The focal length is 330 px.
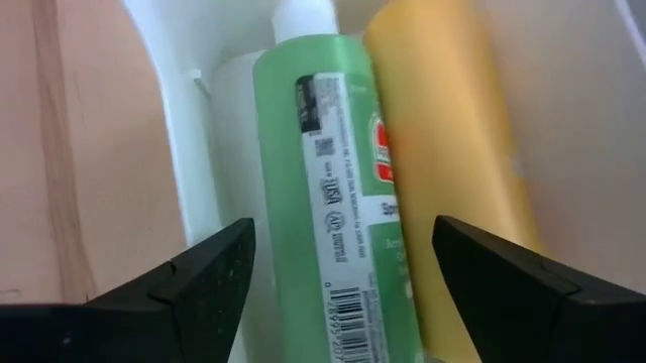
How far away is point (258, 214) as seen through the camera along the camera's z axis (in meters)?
0.15

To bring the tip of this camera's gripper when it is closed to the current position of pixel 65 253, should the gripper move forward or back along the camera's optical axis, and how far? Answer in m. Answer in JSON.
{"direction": "forward", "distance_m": 0.037}

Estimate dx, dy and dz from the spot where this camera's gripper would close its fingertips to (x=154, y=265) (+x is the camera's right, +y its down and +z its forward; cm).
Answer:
(-8.7, 2.0, 4.0)

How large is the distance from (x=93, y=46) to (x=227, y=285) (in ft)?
0.52

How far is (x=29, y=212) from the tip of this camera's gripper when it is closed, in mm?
150

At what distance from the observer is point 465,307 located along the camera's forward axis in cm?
9.0

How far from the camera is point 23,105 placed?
15.7 centimetres

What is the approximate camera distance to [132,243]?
150mm

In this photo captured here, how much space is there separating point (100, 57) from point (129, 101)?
2.8 centimetres

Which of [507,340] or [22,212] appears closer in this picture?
[507,340]

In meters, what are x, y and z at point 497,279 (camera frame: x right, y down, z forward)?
(0.040, 0.023, 0.076)

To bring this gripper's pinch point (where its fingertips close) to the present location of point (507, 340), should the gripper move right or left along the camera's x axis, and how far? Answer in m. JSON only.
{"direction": "right", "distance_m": 0.031}

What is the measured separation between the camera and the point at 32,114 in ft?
0.51

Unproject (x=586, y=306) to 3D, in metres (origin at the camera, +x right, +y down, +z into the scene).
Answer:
(0.044, 0.021, 0.054)

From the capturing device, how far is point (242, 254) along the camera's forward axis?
0.302 ft

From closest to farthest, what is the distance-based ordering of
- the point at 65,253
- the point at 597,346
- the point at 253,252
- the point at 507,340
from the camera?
the point at 597,346
the point at 507,340
the point at 253,252
the point at 65,253

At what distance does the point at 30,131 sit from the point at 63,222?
0.156ft

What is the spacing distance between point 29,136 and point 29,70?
35 mm

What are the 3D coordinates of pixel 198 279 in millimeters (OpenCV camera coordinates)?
(-26, 20, 67)

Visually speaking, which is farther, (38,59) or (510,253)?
(38,59)

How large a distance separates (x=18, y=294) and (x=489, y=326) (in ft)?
0.61

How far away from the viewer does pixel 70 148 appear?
0.15m

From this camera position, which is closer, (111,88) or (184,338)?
(184,338)

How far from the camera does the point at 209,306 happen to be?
0.07 meters

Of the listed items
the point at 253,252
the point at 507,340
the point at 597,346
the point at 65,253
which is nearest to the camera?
the point at 597,346

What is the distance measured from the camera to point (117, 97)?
162 millimetres

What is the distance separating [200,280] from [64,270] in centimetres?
12.1
